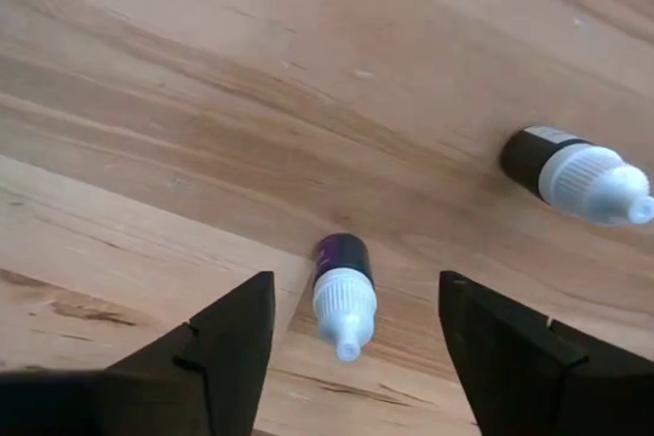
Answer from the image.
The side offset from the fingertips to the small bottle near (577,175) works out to 49 mm to the right.
